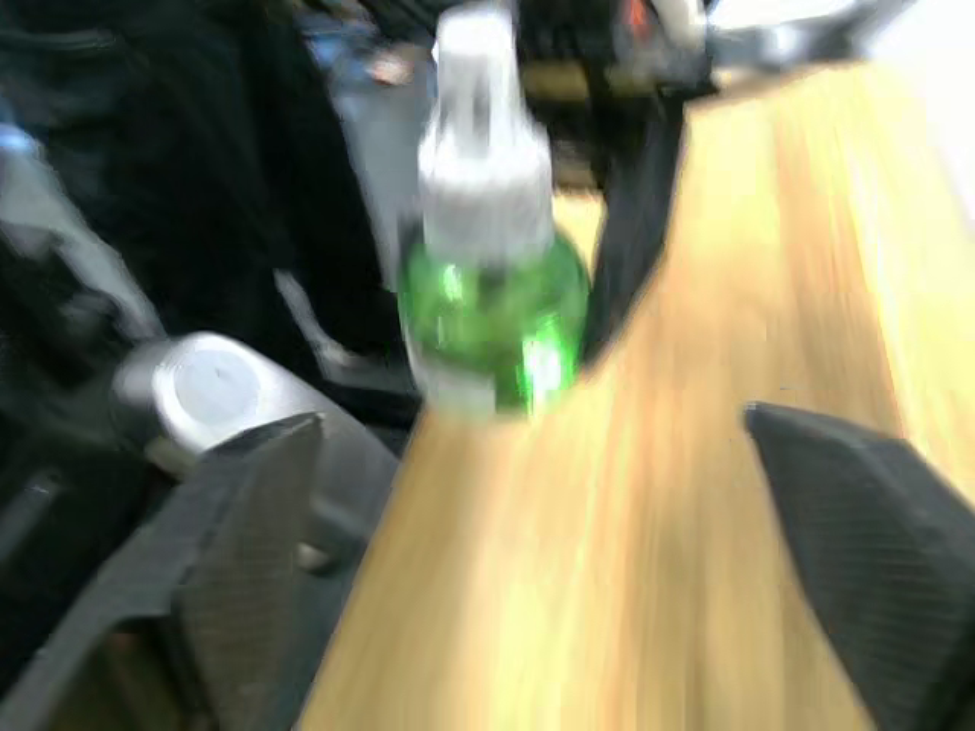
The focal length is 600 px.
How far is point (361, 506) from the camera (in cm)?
43.0
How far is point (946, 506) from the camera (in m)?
0.065
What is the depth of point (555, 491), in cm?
27.4
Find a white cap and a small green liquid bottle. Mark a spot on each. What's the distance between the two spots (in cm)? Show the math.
White cap: pixel (485, 159), depth ≈ 10.9 cm
Small green liquid bottle: pixel (492, 282), depth ≈ 12.5 cm
Difference in the image plane ≈ 2.1 cm
Depth difference = 12.5 - 10.9 = 1.6 cm
Distance = √(difference in the image plane² + depth difference²) = √(2.1² + 1.6²) = 2.6 cm
